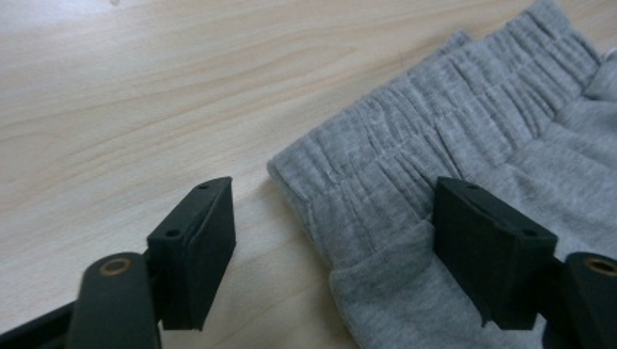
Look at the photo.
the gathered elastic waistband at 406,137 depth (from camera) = 12 cm
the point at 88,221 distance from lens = 11 cm
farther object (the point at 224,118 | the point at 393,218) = the point at 224,118
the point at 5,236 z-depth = 10 cm
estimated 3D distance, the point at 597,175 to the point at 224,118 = 16 cm
